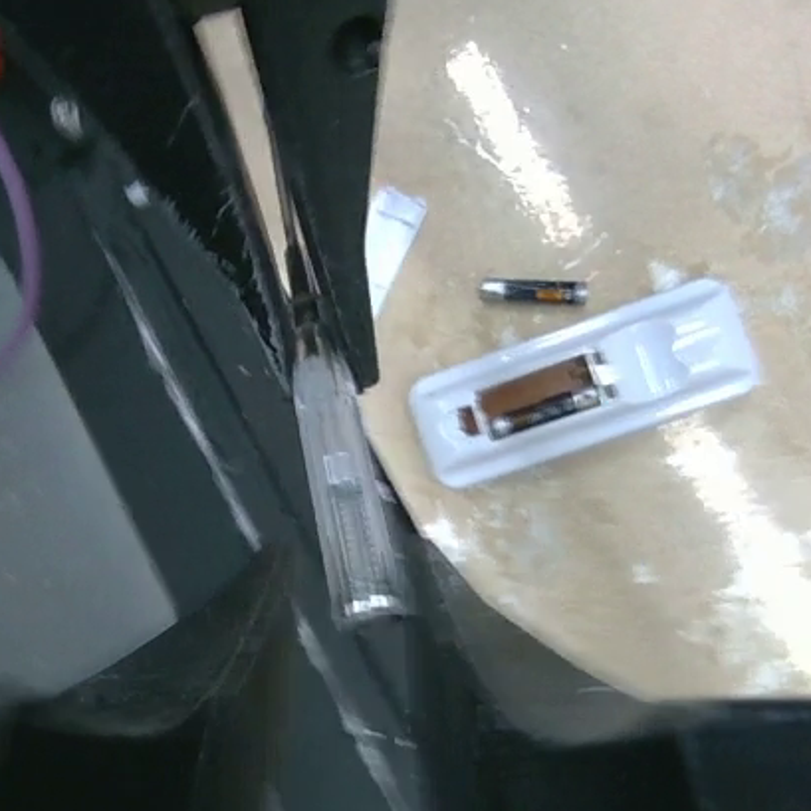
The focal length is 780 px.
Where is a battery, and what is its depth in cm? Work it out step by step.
Pixel: (512, 290)
Opposite edges: (478, 289), (587, 293)
Apparent size = sqrt((587 - 478)**2 + (293 - 289)**2) = 109 px
Physical size ~ 4.4 cm
Distance = focal length * physical size / apparent size = 780 * 4.4 / 109 = 31.5 cm
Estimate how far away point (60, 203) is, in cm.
37.0
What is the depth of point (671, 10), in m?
0.318
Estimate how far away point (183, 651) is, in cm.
8.9
